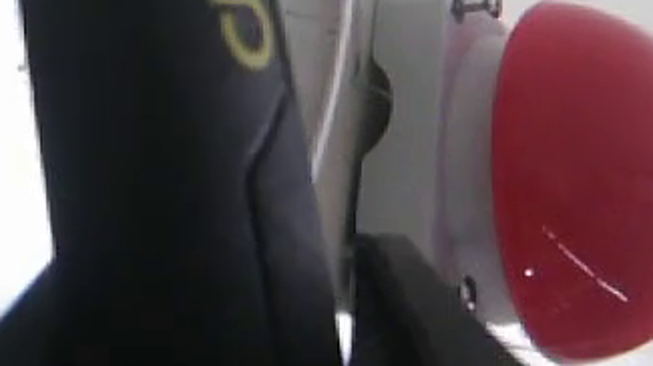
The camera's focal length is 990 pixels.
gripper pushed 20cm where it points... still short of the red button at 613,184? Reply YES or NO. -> NO
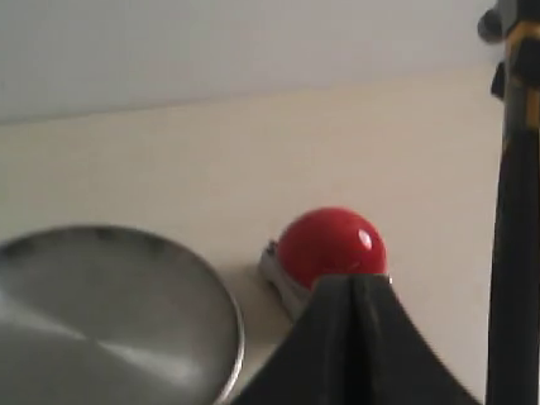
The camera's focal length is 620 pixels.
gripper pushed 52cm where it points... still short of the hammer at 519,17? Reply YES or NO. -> NO
